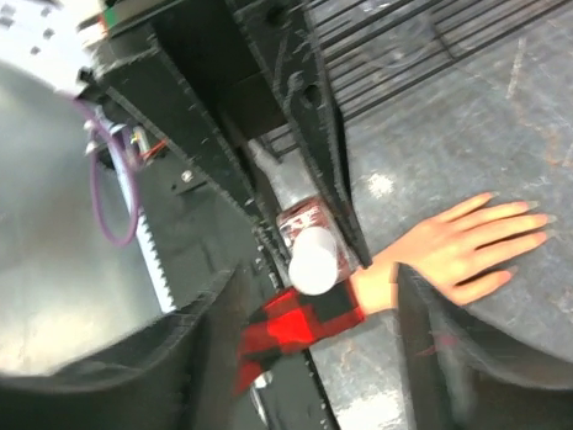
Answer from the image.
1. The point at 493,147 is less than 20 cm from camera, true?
no
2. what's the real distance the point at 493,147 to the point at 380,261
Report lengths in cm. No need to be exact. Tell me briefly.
Best guess: 17 cm.
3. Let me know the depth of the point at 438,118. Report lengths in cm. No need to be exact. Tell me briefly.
49 cm from the camera.
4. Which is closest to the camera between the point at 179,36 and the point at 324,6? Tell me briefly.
The point at 179,36, it seems.
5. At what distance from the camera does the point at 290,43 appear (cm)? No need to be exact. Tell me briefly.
Estimated at 15 cm.
